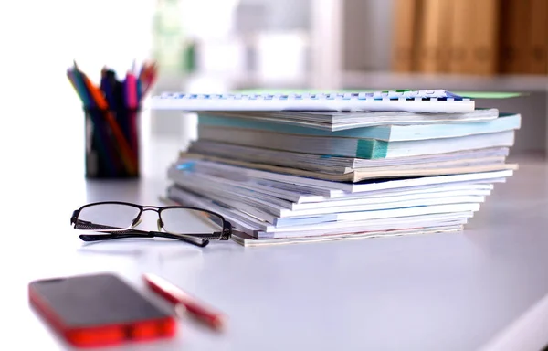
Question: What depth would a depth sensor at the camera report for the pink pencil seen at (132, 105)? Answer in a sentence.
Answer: The estimated depth of the pink pencil seen at (132, 105) from the camera is 144.5 cm.

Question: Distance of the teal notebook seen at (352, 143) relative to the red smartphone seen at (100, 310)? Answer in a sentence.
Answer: The real-world distance between the red smartphone seen at (100, 310) and the teal notebook seen at (352, 143) is approximately 34.9 cm.

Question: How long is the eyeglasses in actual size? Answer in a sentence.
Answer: From one end to the other, the eyeglasses is roughly 15.3 cm.

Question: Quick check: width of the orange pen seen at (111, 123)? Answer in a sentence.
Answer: In reality, the orange pen seen at (111, 123) is 0.8 cm wide.

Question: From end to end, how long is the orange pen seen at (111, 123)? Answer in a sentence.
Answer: Along its longest axis, the orange pen seen at (111, 123) measures 15.6 cm.

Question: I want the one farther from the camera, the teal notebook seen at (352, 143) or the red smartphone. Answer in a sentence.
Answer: Of the teal notebook seen at (352, 143) and the red smartphone, the camera is farther from the teal notebook.

